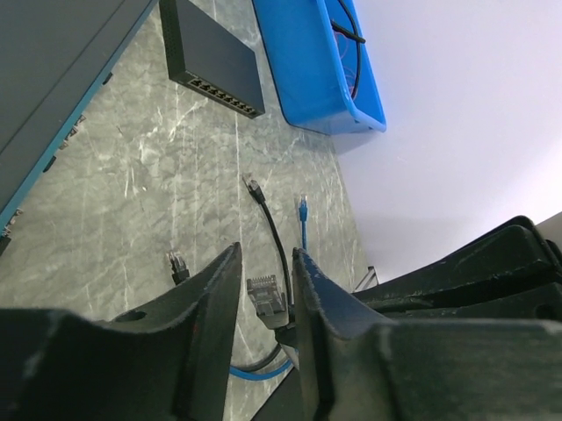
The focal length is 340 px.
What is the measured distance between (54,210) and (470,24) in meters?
0.82

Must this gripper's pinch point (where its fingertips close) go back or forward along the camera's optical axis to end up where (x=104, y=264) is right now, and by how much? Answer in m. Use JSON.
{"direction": "forward", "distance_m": 0.109}

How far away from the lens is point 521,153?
688mm

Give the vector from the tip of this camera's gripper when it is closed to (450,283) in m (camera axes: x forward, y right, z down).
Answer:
(0.008, 0.084, 0.015)

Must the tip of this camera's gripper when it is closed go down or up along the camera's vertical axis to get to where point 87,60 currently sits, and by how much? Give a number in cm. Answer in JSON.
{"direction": "up", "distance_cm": 12.3}

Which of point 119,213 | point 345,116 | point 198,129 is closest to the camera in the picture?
point 119,213

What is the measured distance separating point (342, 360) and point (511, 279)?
0.449 feet

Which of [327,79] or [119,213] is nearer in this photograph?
[119,213]

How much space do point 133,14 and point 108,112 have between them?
0.08 meters

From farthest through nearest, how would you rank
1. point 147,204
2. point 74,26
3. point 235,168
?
point 235,168 > point 147,204 > point 74,26

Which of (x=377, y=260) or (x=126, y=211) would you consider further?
(x=377, y=260)

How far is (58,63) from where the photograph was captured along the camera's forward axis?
0.22 meters

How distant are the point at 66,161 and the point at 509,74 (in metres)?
0.79

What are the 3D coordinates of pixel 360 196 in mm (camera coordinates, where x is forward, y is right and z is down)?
(845, 198, -41)

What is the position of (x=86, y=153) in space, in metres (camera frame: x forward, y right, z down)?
(0.267, -0.151, -0.047)

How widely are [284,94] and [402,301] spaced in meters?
0.51

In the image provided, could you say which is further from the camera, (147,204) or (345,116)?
(345,116)

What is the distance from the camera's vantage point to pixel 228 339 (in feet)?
0.37

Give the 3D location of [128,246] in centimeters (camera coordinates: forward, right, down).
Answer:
(28.0, -12.4, 2.8)

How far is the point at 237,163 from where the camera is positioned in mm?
447

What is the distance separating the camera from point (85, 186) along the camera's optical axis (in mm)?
260

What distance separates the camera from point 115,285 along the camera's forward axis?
26.2cm

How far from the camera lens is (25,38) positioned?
20.3 cm

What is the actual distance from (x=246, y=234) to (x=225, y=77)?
0.20m

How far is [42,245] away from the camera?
0.22 m

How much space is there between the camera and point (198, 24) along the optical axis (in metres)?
0.40

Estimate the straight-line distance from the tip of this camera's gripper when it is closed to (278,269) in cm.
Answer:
33.1
